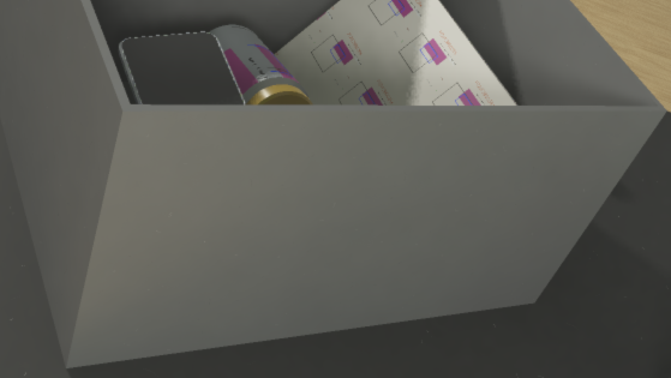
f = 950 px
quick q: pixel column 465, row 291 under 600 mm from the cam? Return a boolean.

false

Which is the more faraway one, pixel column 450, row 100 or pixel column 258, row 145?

pixel column 450, row 100

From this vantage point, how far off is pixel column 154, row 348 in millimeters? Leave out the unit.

653

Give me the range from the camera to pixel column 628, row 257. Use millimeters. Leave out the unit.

916

